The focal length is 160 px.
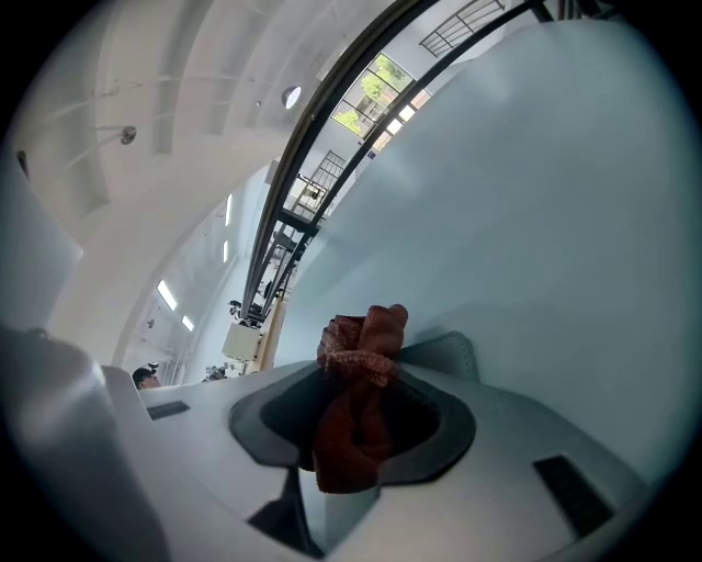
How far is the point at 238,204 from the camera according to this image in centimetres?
422.2

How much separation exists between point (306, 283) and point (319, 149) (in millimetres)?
6784

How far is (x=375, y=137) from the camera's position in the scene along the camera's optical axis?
477 millimetres

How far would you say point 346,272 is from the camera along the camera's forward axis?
272 mm

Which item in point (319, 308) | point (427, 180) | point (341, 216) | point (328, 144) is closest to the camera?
point (427, 180)

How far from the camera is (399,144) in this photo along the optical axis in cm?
31.3

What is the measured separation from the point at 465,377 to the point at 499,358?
0.068 feet

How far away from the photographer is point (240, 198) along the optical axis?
409.6cm

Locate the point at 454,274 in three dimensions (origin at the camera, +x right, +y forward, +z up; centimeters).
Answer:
(7.3, 10.9, 0.2)

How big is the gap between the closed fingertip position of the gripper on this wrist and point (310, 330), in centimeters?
21.7

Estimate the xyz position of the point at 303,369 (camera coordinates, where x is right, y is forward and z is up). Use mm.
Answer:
(-27, 79, -48)

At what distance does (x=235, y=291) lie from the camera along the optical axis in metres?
5.15

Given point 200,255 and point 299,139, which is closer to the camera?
point 299,139

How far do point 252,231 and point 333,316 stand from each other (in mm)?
6205

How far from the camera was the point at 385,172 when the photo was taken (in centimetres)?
30.7

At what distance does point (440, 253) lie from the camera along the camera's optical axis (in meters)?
0.13

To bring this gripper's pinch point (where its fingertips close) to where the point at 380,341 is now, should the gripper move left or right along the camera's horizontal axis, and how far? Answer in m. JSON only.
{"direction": "right", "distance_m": 0.023}

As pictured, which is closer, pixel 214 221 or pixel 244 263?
pixel 214 221

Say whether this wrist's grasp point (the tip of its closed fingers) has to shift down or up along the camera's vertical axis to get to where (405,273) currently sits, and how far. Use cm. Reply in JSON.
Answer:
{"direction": "up", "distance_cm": 5.7}

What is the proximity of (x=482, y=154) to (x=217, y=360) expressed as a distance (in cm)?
622.9

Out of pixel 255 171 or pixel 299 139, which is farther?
pixel 255 171

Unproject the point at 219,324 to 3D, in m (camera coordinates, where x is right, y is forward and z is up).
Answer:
(-4.426, 4.478, -1.528)

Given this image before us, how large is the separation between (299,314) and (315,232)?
49.2cm

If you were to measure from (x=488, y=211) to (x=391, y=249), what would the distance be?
0.359ft

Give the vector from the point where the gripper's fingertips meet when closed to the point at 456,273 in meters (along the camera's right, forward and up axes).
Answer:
(0.081, 0.002, 0.056)

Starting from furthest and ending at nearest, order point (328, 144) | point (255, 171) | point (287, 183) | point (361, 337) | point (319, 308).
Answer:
1. point (328, 144)
2. point (255, 171)
3. point (287, 183)
4. point (319, 308)
5. point (361, 337)

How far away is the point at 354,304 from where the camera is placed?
20.9 centimetres
